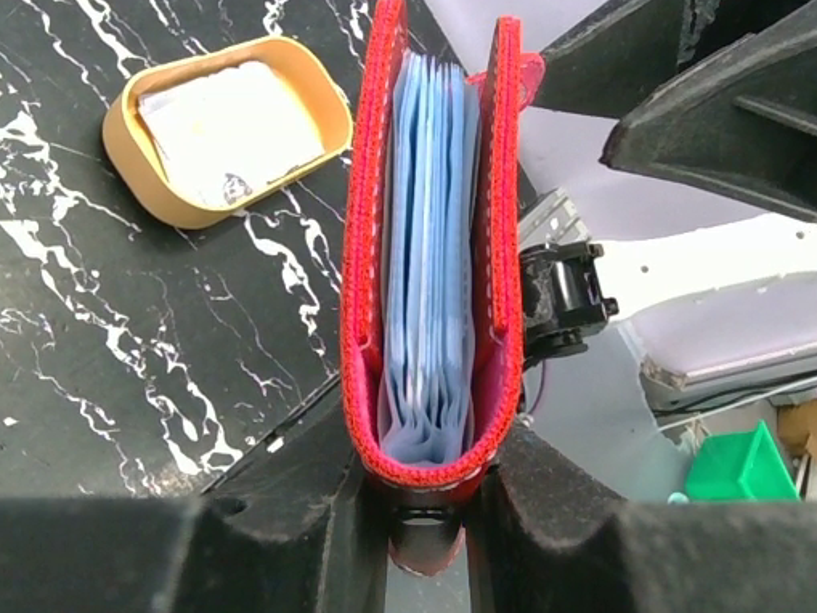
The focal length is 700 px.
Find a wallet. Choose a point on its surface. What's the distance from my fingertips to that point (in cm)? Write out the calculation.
Where the fingertips would meet: pixel (425, 373), depth ≈ 14.9 cm
Wallet: pixel (432, 320), depth ≈ 8.7 cm
Ahead = object depth − fingertip depth = 8.7 − 14.9 = -6.2 cm
Right of the fingertips ≈ 0.2 cm
Down from the fingertips ≈ -1.4 cm
Distance = √(ahead² + right² + down²) = √((-6.2)² + 0.2² + (-1.4)²) = 6.4 cm
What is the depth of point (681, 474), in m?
0.86
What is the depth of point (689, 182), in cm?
18.2
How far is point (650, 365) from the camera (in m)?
0.88
